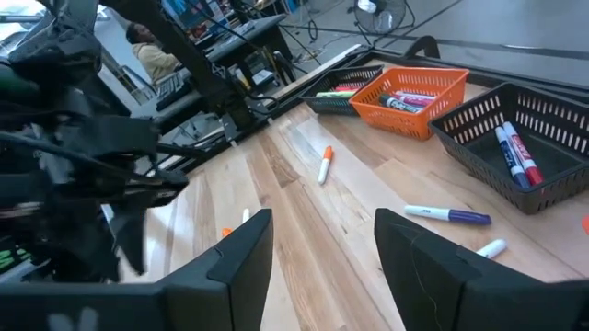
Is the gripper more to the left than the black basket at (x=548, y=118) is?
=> yes
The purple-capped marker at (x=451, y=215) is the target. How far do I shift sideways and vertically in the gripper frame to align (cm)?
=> right: 15.0 cm, down: 10.0 cm
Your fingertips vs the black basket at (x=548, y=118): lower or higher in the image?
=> lower
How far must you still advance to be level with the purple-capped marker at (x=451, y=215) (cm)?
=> approx. 17.4 cm
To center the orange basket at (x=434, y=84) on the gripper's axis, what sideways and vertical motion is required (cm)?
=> right: 20.9 cm, up: 1.2 cm
